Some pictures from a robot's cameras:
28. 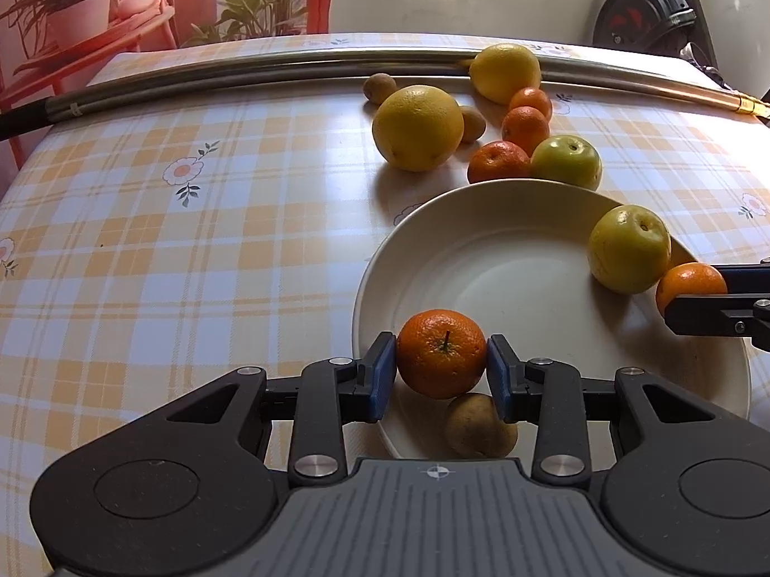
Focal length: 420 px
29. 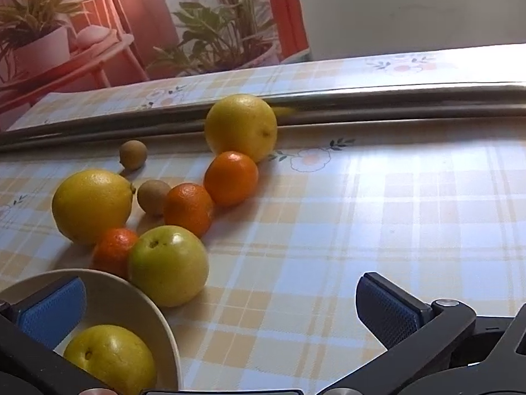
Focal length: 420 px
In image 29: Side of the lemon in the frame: left.
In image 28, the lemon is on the right.
